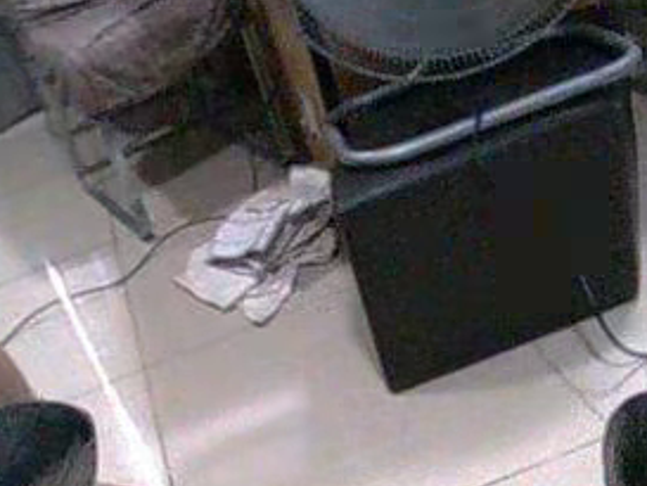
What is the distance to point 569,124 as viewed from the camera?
121.3cm

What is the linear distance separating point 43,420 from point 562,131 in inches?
46.23

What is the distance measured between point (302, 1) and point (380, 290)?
0.368 metres

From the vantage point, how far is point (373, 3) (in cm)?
119.8

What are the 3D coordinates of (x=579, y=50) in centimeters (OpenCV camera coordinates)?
(32.5, -24.2, 129.1)

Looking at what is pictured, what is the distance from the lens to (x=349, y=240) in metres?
1.214

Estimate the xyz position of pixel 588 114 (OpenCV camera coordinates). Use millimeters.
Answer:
(320, -152, 1215)

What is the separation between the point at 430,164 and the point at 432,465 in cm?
37.1

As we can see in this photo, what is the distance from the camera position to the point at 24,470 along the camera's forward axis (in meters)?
0.081

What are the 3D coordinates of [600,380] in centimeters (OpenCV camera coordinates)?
(35.2, 17.7, 124.1)

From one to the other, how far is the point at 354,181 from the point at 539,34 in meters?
0.296

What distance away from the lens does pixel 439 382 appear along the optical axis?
1.325m

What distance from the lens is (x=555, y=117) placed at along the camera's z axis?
121.5 centimetres

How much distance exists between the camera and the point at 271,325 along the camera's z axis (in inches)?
61.11

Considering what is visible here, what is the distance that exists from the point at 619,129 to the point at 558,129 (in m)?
0.086

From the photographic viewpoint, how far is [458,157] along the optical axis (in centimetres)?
120.1

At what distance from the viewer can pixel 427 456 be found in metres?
1.207
